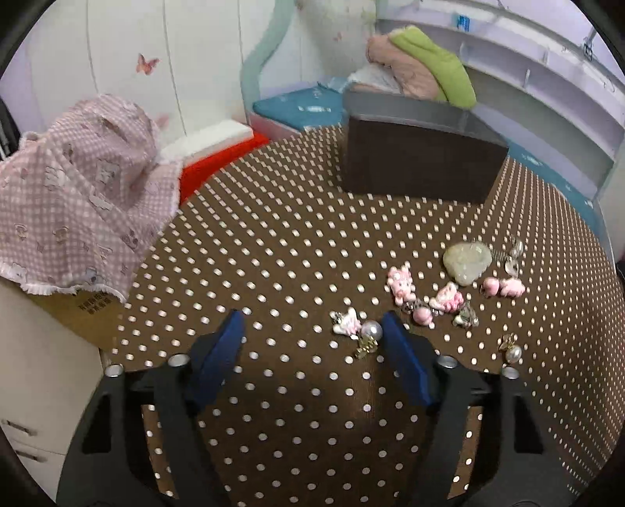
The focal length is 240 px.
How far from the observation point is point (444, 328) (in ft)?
0.390

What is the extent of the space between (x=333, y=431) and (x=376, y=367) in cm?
3.9

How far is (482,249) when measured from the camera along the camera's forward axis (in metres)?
0.144

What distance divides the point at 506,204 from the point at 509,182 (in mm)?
57

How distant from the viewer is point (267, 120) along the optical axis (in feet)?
3.605

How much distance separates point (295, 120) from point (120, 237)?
2.867ft

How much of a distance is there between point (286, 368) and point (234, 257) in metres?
0.081

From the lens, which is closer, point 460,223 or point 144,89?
point 460,223

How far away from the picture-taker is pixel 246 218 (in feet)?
0.583

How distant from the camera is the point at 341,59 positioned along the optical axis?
130.6 centimetres

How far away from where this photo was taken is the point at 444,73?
0.847m

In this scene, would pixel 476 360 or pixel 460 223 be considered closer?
pixel 476 360

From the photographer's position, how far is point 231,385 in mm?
103

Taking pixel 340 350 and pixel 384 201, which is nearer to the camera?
pixel 340 350

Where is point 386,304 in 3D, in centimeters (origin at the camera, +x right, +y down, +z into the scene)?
(4.2, 3.1, 13.1)

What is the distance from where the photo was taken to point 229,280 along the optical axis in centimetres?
14.3

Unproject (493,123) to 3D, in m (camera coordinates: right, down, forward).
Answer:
(1.205, -0.855, 1.085)

